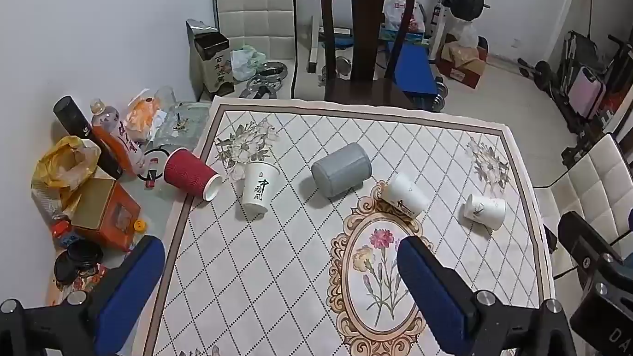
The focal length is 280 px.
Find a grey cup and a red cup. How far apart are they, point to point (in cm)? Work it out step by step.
Grey cup: pixel (340, 169), depth ≈ 53.7 cm
Red cup: pixel (191, 173), depth ≈ 56.0 cm
Gap across the image ≈ 29.9 cm
Depth gap = 56.0 − 53.7 = 2.3 cm
Distance = √(gap across the image² + depth gap²) = √(29.9² + 2.3²) = 30.0 cm
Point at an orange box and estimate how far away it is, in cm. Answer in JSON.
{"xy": [107, 211], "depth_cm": 46.5}
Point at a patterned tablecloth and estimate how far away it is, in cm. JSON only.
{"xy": [277, 280], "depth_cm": 48.4}
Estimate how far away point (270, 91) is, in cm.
126.0
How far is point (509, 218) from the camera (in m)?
0.506
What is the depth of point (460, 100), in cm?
181.0
